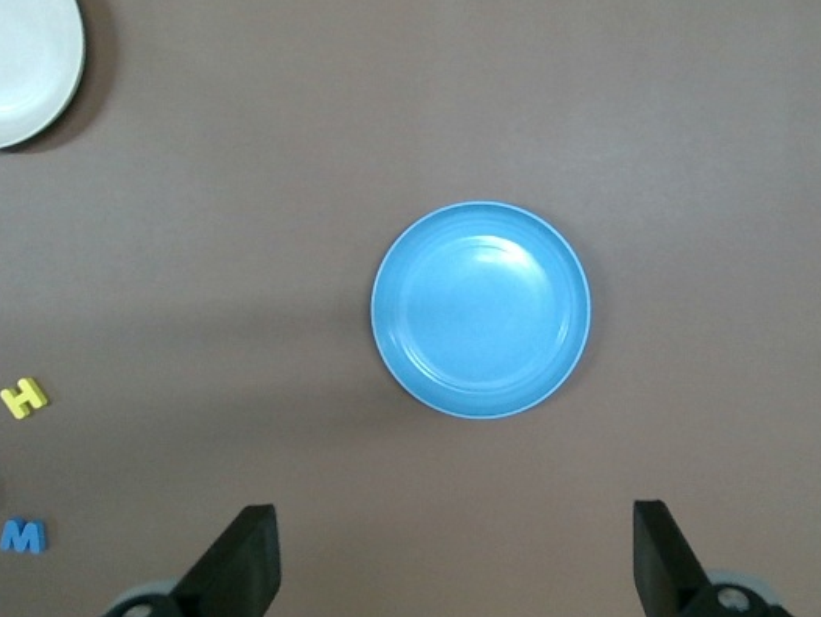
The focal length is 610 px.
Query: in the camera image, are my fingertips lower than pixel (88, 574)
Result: No.
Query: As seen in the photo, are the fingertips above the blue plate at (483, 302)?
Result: No.
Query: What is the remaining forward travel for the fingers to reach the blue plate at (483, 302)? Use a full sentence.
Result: Measured along the approach axis, the fingertips are short of the blue plate at (483, 302) by 39.9 cm.
